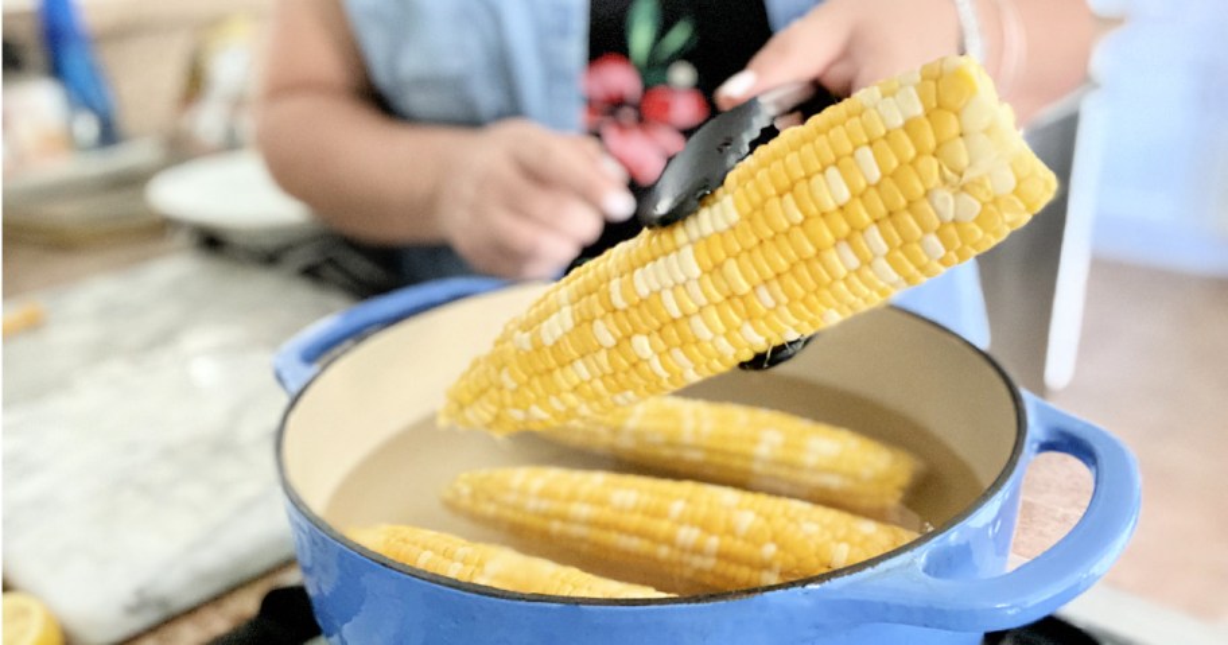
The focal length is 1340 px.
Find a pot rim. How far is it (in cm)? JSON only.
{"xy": [668, 601], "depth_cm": 40.9}
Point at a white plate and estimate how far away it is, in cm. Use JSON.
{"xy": [228, 197], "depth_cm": 115.2}
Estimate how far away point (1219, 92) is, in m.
0.449
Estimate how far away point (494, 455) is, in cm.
60.6
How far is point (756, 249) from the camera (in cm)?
43.9
